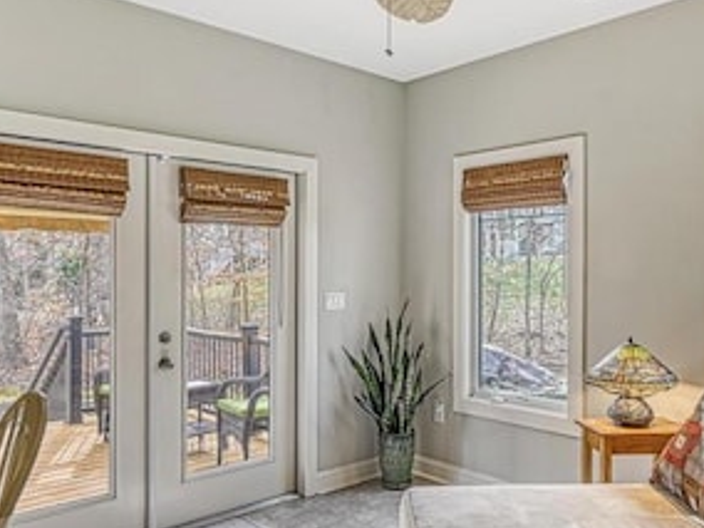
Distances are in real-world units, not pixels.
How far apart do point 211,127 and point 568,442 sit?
252 cm

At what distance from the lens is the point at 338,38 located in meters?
3.75

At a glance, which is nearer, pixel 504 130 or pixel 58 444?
pixel 58 444

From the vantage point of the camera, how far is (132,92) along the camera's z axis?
334 centimetres

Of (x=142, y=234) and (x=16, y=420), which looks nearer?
(x=16, y=420)

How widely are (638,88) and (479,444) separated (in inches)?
85.9

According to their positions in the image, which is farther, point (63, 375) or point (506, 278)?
point (506, 278)

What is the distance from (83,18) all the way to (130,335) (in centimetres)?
148

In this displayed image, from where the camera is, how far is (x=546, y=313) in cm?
375

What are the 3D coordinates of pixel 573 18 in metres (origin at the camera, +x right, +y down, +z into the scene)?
(1.13, -1.24, 3.37)

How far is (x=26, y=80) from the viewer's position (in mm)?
3036

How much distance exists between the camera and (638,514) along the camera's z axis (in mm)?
2291

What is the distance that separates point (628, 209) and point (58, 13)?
2805 mm

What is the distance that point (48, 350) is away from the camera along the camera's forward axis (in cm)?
312

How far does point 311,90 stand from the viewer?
13.2 feet

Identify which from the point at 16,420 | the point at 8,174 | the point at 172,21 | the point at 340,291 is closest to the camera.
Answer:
the point at 16,420

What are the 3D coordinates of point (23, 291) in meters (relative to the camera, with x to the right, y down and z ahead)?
(-1.42, 0.12, 3.06)

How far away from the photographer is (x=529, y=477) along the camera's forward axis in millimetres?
3727

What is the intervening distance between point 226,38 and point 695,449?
117 inches

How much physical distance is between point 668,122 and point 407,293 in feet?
6.33

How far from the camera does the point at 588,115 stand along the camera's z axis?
347cm

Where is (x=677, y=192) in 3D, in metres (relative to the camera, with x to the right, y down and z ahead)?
(1.54, -0.34, 3.10)

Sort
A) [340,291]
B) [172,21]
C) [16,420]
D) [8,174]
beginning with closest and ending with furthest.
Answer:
[16,420] < [8,174] < [172,21] < [340,291]
